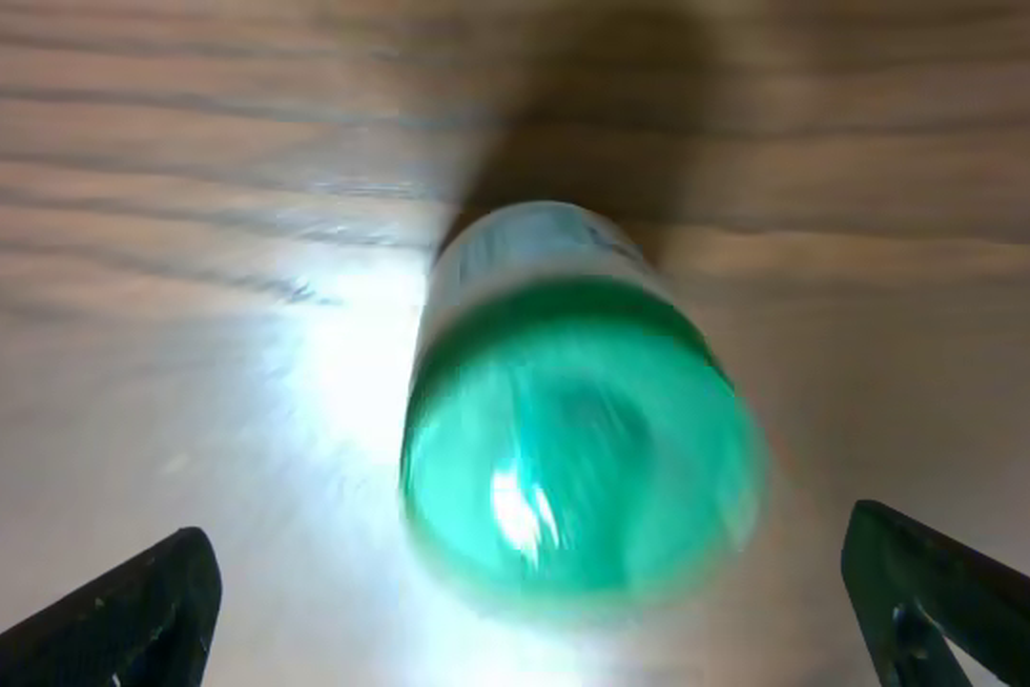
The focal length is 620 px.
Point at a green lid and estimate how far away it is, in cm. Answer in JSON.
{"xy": [582, 449], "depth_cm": 10.6}
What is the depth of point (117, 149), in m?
0.163
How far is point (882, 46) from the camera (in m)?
0.161
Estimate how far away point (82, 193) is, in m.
0.167
